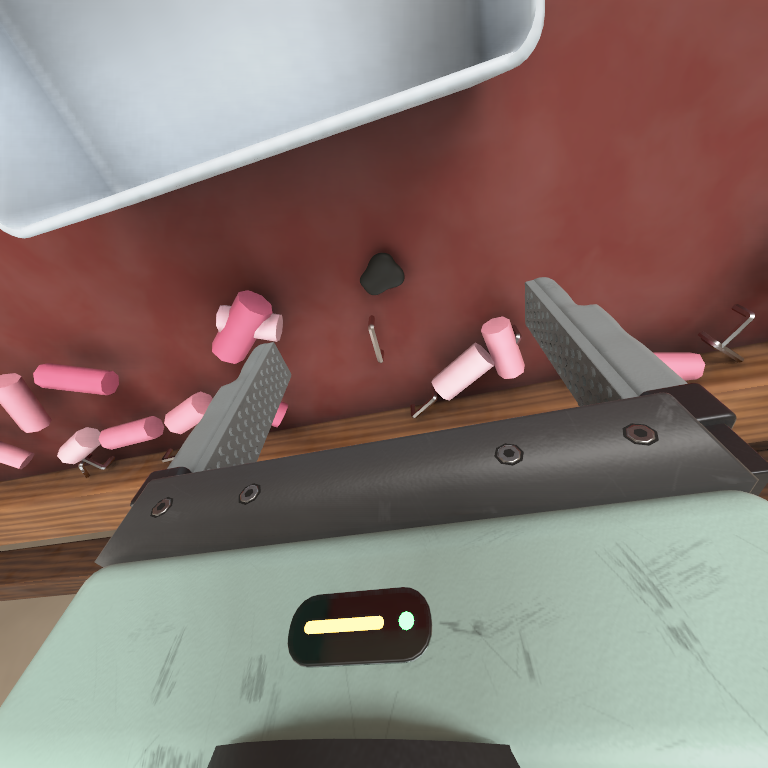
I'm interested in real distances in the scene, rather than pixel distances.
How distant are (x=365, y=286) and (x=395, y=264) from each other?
0.084 ft

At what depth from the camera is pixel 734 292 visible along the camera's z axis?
0.231 meters

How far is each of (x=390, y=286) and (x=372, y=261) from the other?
0.020m

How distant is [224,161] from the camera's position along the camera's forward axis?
0.124 m

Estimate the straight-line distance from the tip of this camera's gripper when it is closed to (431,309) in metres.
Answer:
0.103

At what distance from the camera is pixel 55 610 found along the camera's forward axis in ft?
4.423

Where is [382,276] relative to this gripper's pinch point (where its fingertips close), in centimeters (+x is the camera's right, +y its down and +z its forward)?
(-0.6, -4.8, 7.0)

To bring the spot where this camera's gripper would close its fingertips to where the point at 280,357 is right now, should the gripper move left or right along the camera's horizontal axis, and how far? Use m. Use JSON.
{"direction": "left", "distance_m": 0.054}

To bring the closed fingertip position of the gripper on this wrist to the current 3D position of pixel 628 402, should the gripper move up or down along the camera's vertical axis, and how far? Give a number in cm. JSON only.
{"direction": "down", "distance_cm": 2.6}

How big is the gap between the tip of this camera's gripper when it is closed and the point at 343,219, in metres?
0.103

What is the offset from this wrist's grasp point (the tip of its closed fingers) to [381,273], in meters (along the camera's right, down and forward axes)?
(-0.007, -0.050, 0.069)

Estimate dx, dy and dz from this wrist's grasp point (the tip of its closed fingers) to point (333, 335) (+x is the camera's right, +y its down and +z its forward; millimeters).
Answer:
(-45, -15, 109)

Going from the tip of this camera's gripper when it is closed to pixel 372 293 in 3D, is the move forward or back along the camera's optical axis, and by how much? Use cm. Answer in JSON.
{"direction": "forward", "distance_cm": 7.9}

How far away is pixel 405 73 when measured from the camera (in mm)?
164

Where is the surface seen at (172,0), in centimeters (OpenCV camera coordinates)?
(-9.5, -17.3, 15.1)

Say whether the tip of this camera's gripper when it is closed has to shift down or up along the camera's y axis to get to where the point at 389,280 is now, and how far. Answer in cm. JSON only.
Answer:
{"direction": "up", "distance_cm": 4.5}

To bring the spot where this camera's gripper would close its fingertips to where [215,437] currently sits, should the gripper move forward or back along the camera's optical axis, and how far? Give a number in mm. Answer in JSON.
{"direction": "back", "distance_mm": 43}

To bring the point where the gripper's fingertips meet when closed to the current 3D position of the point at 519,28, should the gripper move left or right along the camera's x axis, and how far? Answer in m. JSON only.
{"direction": "right", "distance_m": 0.039}

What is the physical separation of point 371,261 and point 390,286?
0.020 meters

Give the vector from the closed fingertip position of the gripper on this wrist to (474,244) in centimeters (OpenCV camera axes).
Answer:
(5.3, -6.7, 6.5)
